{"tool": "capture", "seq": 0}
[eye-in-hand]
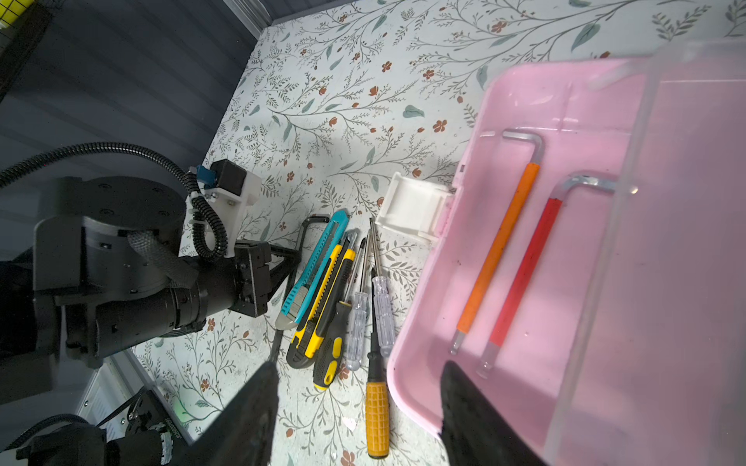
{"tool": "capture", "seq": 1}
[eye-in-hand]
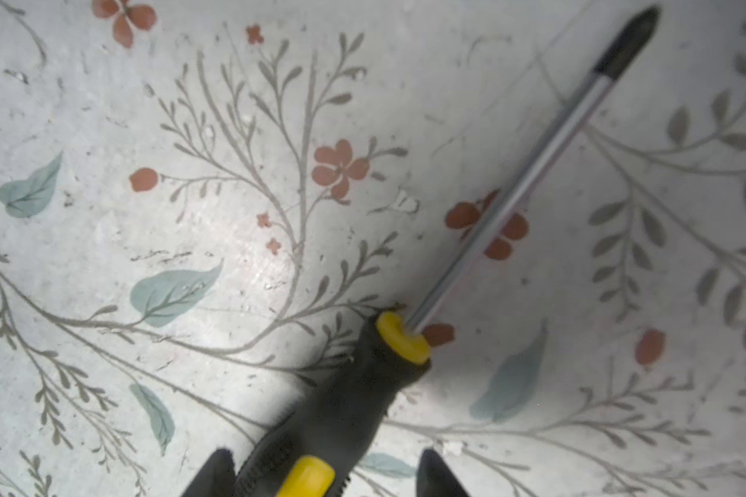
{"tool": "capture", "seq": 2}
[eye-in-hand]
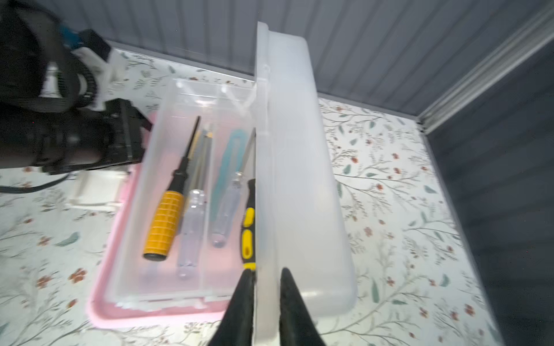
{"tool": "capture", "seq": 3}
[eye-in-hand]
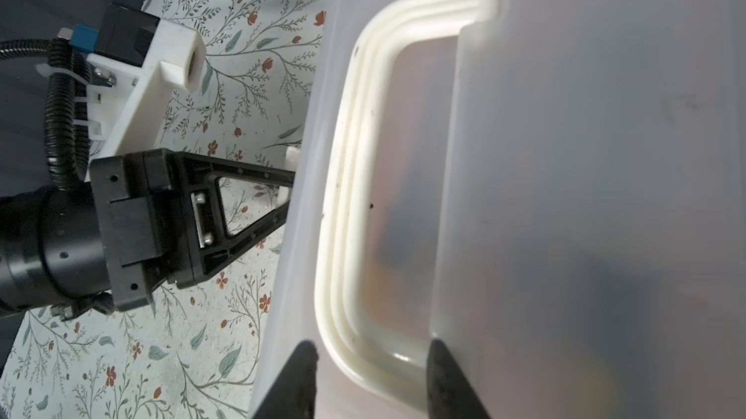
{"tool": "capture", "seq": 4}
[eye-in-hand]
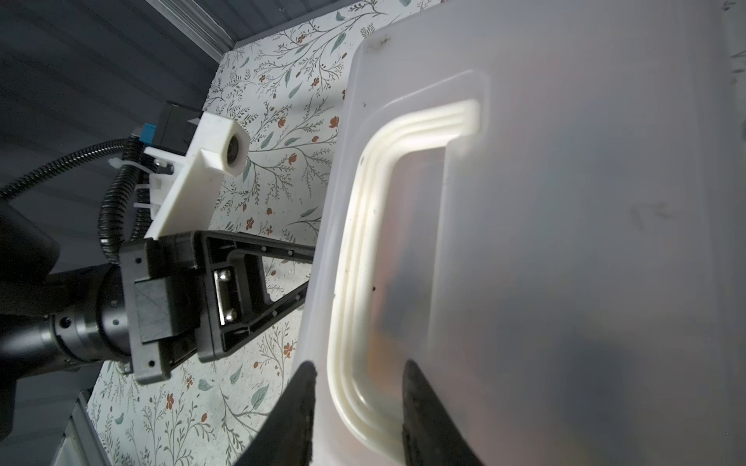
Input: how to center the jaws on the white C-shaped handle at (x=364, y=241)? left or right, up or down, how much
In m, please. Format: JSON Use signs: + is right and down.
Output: {"right_m": 0.004, "down_m": -0.024}
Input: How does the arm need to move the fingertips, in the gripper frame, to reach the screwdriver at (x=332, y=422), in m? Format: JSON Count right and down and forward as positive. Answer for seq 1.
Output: {"right_m": 0.003, "down_m": -0.009, "forward_m": 0.006}
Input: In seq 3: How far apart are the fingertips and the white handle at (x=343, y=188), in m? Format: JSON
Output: {"estimate_m": 0.056}
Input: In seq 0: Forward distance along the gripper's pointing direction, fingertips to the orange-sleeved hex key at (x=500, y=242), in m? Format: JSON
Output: {"estimate_m": 0.143}
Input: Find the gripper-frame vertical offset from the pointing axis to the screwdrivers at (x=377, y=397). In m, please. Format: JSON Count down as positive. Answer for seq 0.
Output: {"down_m": 0.154}
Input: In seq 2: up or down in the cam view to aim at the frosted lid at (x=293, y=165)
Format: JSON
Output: {"estimate": "up"}
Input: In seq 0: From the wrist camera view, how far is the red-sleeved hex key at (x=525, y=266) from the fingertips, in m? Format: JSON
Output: {"estimate_m": 0.194}
